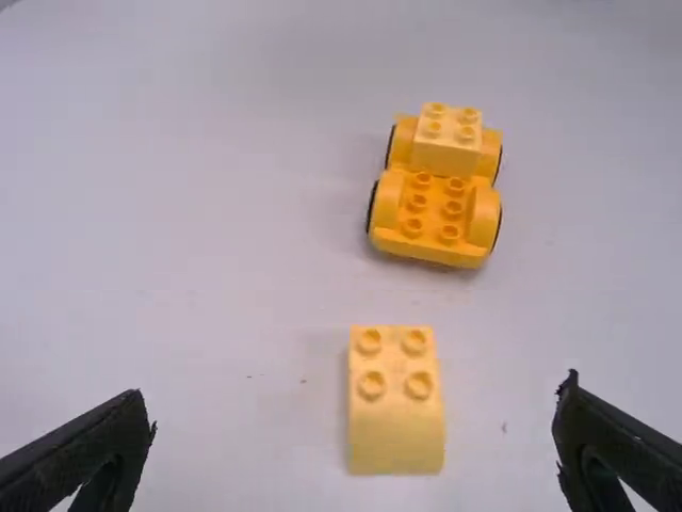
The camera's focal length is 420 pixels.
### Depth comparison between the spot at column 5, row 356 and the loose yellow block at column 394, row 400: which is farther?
The spot at column 5, row 356

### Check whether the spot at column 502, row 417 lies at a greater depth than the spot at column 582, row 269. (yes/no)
No

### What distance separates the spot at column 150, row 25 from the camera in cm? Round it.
36 centimeters

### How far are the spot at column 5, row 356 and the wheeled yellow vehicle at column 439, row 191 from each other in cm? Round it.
20 centimeters

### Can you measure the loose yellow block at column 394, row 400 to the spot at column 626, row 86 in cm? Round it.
31 centimeters

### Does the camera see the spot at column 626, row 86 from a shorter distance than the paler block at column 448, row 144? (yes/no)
No

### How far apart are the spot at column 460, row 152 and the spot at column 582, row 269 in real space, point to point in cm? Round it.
8 centimeters

